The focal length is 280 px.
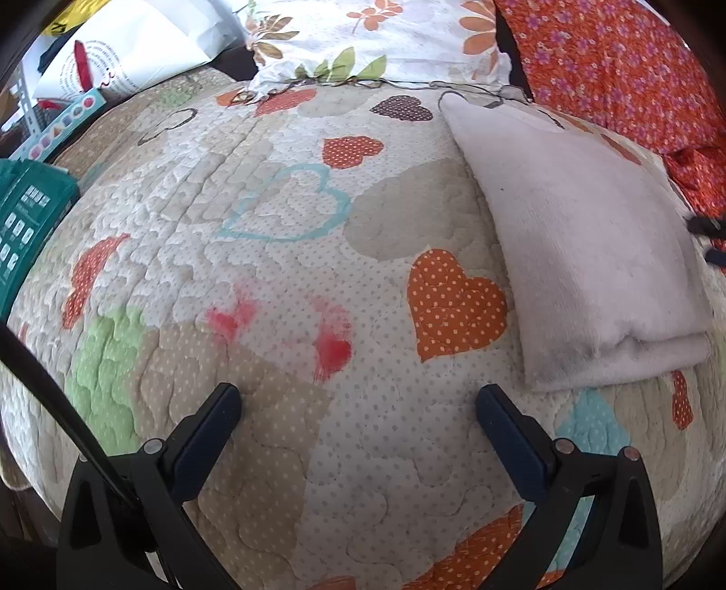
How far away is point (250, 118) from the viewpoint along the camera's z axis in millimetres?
269

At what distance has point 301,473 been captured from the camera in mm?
90

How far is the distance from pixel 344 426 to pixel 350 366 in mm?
26

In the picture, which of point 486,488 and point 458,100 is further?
point 458,100

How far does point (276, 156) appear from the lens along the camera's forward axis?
0.221 metres

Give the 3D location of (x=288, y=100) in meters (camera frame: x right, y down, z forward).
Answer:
(-0.095, -0.272, 0.291)

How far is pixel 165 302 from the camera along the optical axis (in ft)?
0.438

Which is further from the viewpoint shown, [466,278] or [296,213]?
[296,213]

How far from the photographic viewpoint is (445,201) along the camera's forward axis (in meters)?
0.174

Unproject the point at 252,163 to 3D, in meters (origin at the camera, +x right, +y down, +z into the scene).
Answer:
(-0.097, -0.127, 0.216)

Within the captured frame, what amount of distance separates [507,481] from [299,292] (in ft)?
0.425

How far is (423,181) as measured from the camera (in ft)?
0.616

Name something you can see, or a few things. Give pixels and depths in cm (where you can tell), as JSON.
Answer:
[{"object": "pale pink fleece garment", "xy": [586, 236], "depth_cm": 9.0}, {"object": "teal basket", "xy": [27, 218]}, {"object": "heart-patterned quilt", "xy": [282, 291], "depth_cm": 13.8}]

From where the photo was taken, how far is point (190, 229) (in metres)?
0.170

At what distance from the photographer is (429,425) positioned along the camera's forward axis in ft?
0.330

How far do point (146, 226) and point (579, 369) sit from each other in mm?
284

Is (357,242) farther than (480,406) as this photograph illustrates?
Yes

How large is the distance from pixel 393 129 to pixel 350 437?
271 mm
